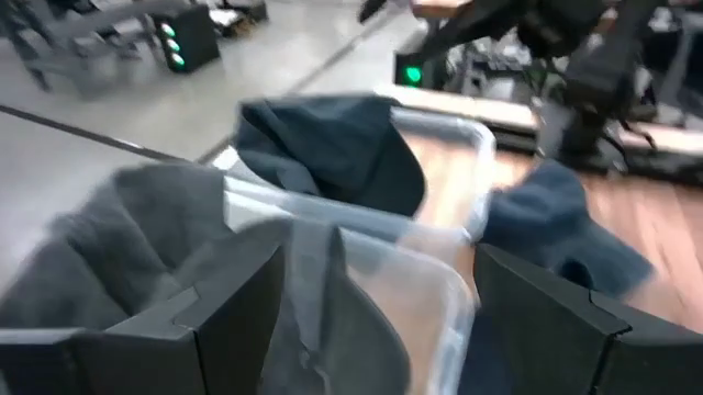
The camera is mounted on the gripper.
the spot at pixel (391, 315) depth (from camera) (centimeters): 29.3
the spot at pixel (520, 211) camera range (centimeters): 42.4
the spot at pixel (291, 348) camera distance (centimeters): 28.0
the spot at pixel (77, 327) vs the spot at pixel (553, 212) farther: spot at pixel (553, 212)
depth of the spot at pixel (634, 177) (centimeters): 56.7
the spot at pixel (617, 201) depth (centimeters): 52.6
